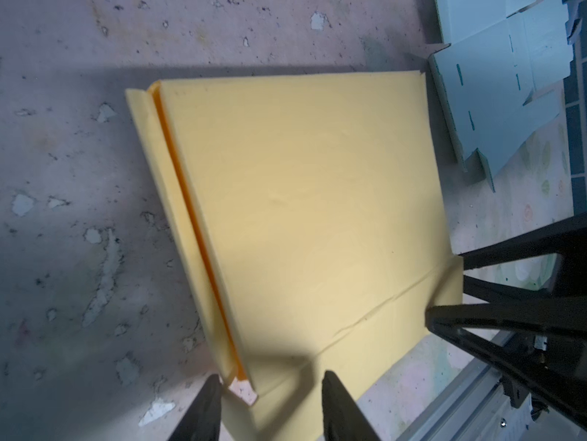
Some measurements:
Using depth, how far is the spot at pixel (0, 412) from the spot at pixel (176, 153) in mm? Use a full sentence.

The spot at pixel (0, 412) and the spot at pixel (176, 153) sit about 116 mm from each other.

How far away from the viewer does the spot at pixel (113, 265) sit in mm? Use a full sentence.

The photo places the spot at pixel (113, 265) at a depth of 104 mm.

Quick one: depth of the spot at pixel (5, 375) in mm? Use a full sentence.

The camera is separated from the spot at pixel (5, 375) by 81 mm.

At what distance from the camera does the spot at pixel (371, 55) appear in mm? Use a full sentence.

The estimated depth of the spot at pixel (371, 55) from the camera is 211 mm.

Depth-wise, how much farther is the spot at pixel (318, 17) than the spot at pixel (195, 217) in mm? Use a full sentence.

The distance from the camera to the spot at pixel (318, 17) minus the distance to the spot at pixel (195, 217) comes out to 100 mm.

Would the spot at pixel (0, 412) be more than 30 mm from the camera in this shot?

Yes.

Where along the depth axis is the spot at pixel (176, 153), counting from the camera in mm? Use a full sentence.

The spot at pixel (176, 153) lies at roughly 82 mm from the camera.

